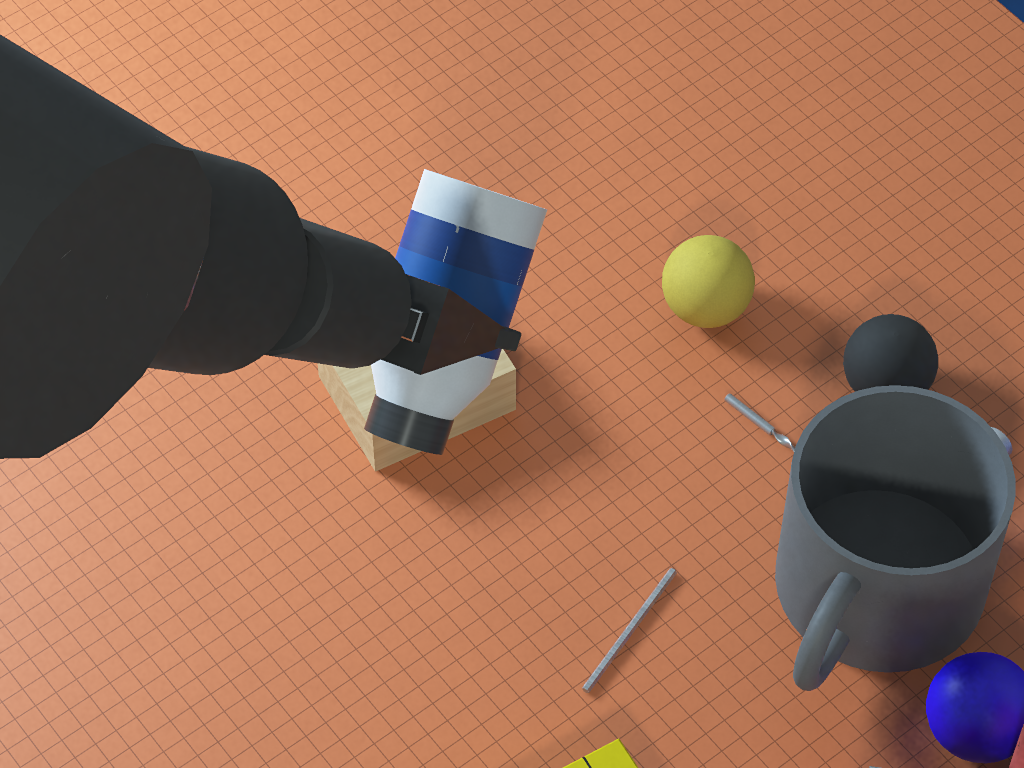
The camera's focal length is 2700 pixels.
Query: camera to the point at <829, 446> distance pls
(Unit: millimeters) Answer in JSON.
Result: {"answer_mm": 1078}
Query: How far does the camera sit from the mug near <892, 511>? (Unit: millimeters) Answer in JSON.
Result: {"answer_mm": 1114}
Query: Say the depth of the point at <48, 661>. (Unit: millimeters) Answer in JSON.
Result: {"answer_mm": 1080}
